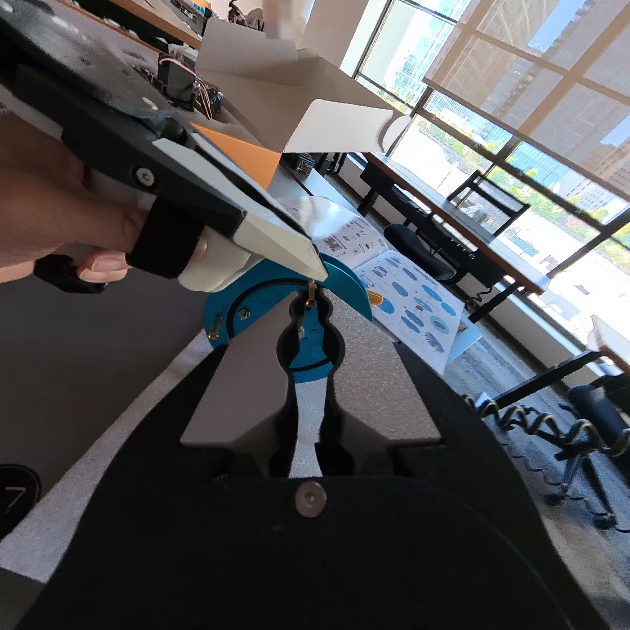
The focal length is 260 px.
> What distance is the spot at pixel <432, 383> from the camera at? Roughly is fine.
8 centimetres.
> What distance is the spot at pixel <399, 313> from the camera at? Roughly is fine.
44 centimetres.
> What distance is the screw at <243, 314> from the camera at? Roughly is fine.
18 centimetres.
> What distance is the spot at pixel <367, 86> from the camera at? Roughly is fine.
363 centimetres.
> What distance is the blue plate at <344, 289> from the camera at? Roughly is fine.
17 centimetres.
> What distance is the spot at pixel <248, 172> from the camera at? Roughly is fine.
41 centimetres.
